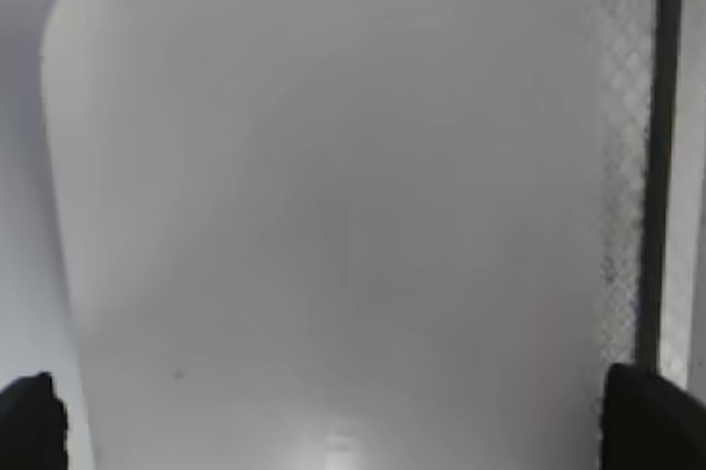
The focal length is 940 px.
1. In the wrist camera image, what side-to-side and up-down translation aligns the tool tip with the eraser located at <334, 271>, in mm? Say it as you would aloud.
Right one millimetre; up twenty-three millimetres
